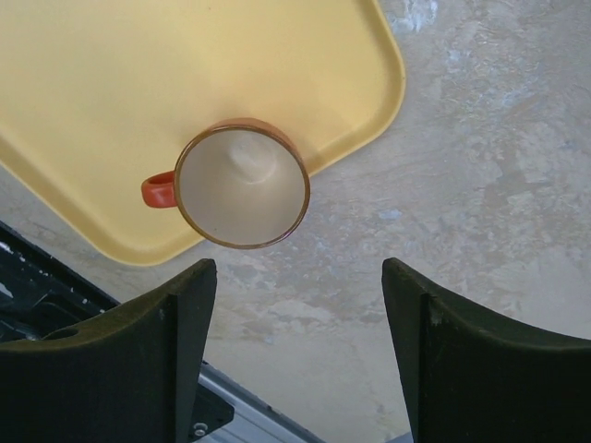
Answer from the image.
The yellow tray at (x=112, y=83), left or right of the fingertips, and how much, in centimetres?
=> 10.3cm left
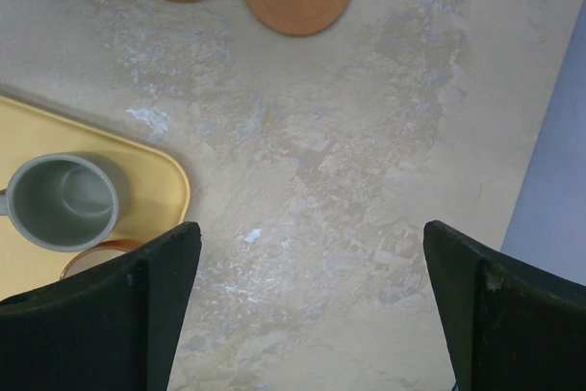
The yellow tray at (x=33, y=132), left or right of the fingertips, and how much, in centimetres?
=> 20.9cm left
